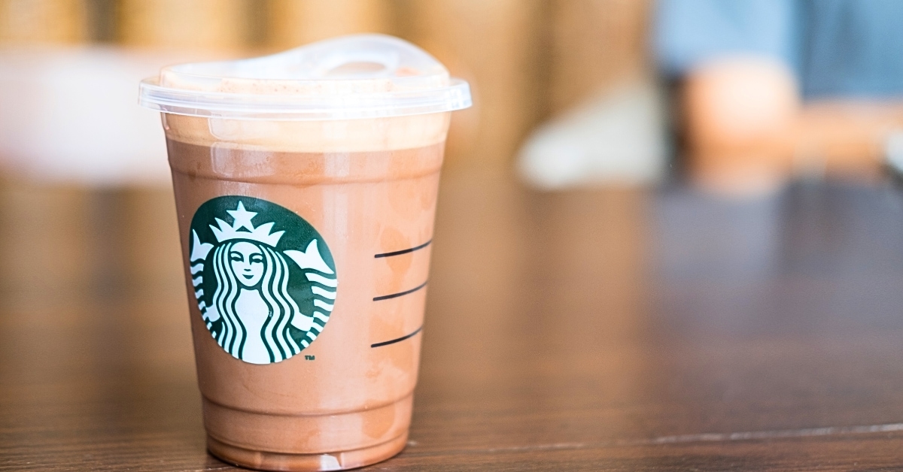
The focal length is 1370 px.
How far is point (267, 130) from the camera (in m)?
0.401
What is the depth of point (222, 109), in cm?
40.1
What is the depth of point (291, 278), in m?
0.407
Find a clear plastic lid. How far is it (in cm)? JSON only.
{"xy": [312, 83], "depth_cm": 39.9}
